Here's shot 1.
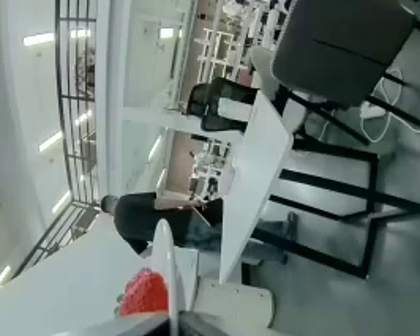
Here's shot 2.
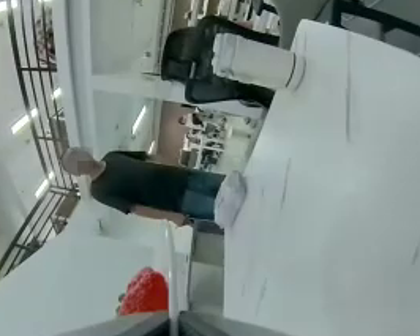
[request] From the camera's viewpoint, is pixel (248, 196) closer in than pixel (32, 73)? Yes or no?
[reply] yes
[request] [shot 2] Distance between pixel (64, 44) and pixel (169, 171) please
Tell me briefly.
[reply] Close to 237 cm.
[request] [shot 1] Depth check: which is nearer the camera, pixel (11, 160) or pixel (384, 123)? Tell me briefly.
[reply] Should be pixel (384, 123).
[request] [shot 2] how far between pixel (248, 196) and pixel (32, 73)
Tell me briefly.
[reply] Roughly 400 cm in a straight line.
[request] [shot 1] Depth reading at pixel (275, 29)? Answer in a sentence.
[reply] It's about 317 cm away.
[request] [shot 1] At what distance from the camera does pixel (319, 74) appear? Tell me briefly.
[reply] Somewhere near 76 cm.
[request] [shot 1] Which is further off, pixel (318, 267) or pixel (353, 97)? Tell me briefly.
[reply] Probably pixel (318, 267).
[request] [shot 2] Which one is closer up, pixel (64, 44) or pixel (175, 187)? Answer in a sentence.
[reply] Pixel (175, 187) is closer.
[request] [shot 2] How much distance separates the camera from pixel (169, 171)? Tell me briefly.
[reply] Roughly 165 cm.
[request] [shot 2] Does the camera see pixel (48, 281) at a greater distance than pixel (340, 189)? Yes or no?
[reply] yes
